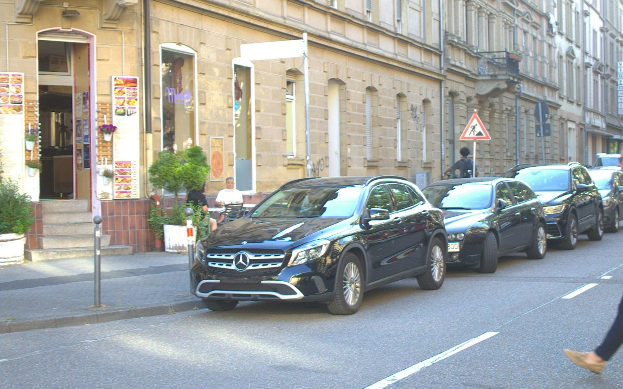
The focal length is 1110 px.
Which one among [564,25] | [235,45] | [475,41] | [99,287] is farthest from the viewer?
[564,25]

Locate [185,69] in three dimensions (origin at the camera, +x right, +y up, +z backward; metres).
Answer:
(-2.43, 2.37, -21.85)

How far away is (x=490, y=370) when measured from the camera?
28.0ft

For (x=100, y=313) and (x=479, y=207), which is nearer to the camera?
(x=100, y=313)

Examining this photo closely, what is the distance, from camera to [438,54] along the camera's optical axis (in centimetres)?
3698

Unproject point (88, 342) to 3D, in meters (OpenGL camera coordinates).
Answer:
(-2.13, -1.45, -10.69)

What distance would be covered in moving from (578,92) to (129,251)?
50.4 m

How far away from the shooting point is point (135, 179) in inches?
757

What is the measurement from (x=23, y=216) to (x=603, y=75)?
62.0 metres

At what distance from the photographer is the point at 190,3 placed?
2065 cm

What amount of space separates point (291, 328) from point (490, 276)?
588 centimetres

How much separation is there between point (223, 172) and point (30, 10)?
562 cm

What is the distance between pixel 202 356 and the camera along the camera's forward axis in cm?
960

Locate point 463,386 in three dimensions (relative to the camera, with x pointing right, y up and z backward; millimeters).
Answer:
(1093, -1382, -7900)

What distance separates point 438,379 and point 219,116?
1443 centimetres

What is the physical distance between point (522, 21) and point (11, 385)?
4290 cm

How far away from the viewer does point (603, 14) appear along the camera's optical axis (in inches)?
2929

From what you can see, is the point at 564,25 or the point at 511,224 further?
the point at 564,25

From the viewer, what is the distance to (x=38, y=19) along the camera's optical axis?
18.3 metres

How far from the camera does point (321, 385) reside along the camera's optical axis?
7.98 m

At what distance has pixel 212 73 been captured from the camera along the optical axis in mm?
21815

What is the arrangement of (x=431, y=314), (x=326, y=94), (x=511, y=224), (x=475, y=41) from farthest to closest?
(x=475, y=41), (x=326, y=94), (x=511, y=224), (x=431, y=314)

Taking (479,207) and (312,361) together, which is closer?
(312,361)
